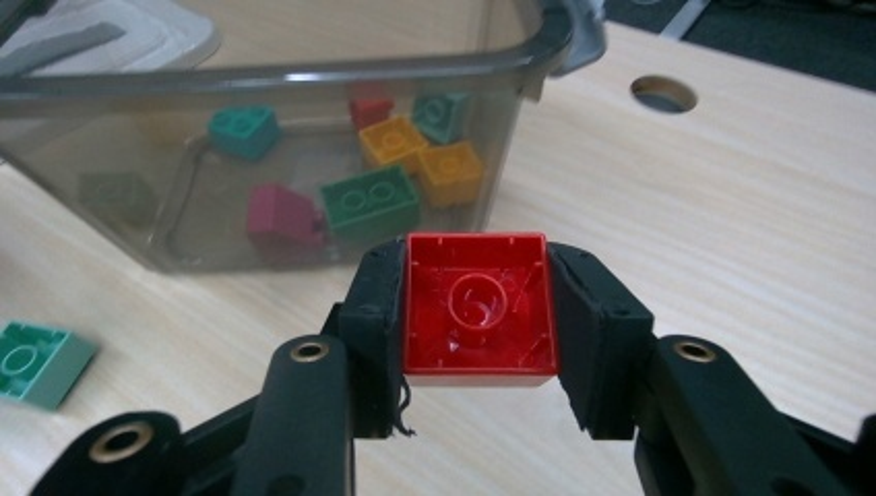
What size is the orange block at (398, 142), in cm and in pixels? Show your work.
Physical size ≈ 2.5 cm
Edges: (359, 136), (424, 147)
Size in pixels = √((424 − 359)² + (147 − 136)²) = 66 px
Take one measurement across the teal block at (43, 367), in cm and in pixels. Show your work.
Physical size ≈ 3.3 cm
Edges: (36, 404), (51, 329)
Size in pixels = √((51 − 36)² + (404 − 329)²) = 76 px
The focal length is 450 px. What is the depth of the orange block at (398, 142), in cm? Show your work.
Distance = focal length × physical size ÷ size in pixels = 450 × 2.5 ÷ 66 = 17.0 cm
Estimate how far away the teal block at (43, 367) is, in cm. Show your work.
Distance = focal length × physical size ÷ size in pixels = 450 × 3.3 ÷ 76 = 19.5 cm
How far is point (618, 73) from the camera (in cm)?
36.3
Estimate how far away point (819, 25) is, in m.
1.62
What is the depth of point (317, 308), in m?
0.24
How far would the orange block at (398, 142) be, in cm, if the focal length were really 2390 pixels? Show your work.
Distance = focal length × physical size ÷ size in pixels = 2390 × 2.5 ÷ 66 = 90.5 cm
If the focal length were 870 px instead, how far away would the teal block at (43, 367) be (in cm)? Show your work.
Distance = focal length × physical size ÷ size in pixels = 870 × 3.3 ÷ 76 = 37.8 cm
